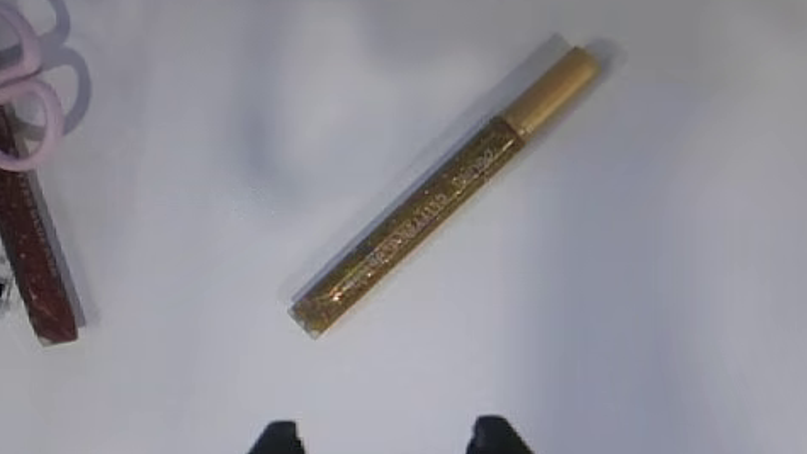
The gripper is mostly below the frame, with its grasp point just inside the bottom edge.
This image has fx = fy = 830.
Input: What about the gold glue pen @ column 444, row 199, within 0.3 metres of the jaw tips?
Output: Yep.
